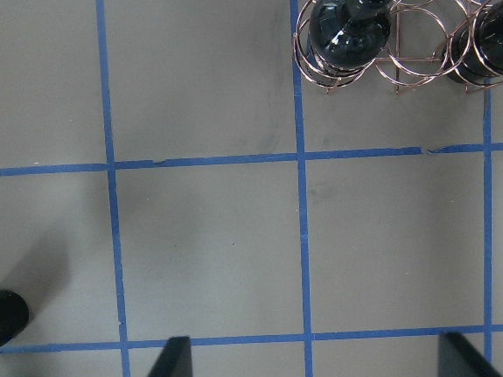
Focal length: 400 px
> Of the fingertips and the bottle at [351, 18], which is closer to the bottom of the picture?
the fingertips
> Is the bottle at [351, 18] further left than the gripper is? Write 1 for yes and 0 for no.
0
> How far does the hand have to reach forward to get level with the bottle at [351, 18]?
around 16.3 cm
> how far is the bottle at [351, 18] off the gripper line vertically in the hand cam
17.7 cm up
